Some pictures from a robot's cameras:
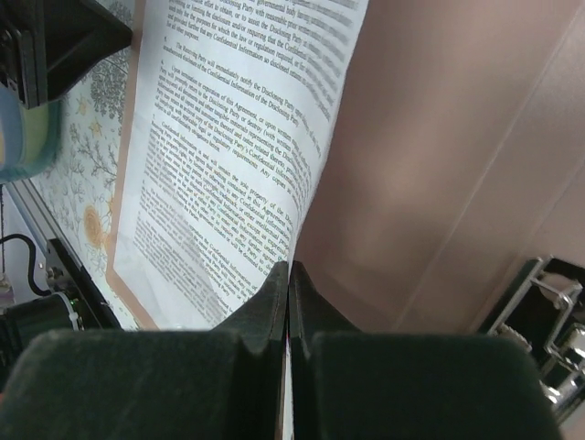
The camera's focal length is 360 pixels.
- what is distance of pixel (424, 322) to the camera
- 13.4 centimetres
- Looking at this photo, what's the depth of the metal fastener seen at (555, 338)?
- 10.3 centimetres
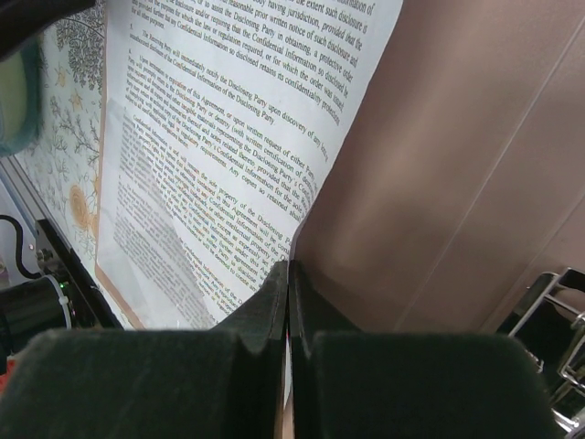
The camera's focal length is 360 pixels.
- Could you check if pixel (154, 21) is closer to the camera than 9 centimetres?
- no
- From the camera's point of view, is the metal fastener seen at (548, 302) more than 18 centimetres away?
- no
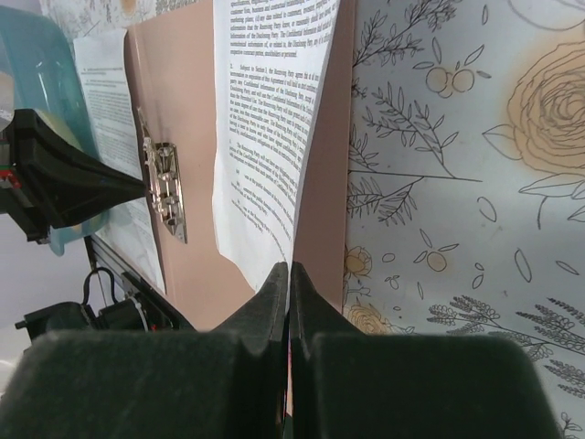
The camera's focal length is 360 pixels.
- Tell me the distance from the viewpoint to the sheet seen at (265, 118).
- 18.2 centimetres
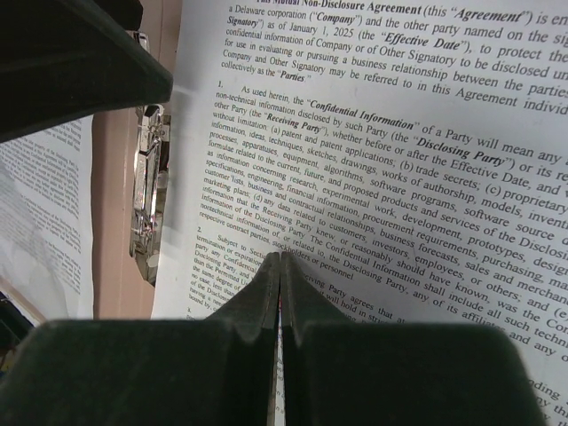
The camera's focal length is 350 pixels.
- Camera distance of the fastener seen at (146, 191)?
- 17.8 centimetres
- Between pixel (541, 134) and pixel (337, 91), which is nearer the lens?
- pixel (541, 134)
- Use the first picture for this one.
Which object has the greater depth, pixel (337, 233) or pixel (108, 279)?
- pixel (108, 279)
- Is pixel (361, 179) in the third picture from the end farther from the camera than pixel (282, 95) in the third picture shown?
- no
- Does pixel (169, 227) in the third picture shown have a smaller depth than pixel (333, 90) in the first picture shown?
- no
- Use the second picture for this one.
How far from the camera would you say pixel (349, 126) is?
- 12.2 centimetres
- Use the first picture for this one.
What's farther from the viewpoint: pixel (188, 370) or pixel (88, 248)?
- pixel (88, 248)
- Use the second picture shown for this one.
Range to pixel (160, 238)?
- 22.3 centimetres
